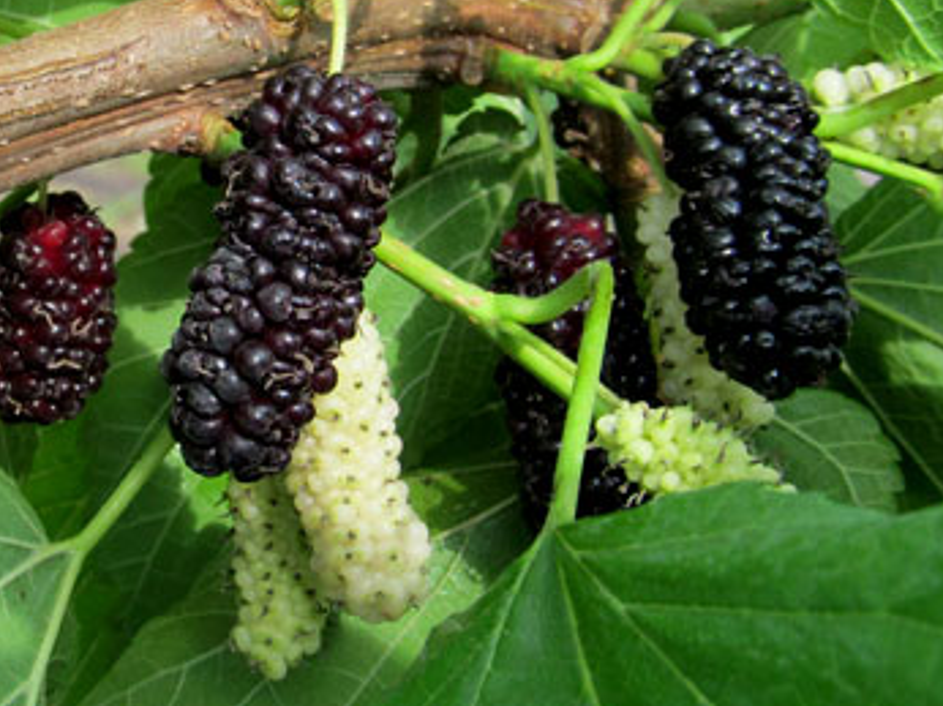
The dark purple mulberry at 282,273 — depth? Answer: About 18.2 cm from the camera.
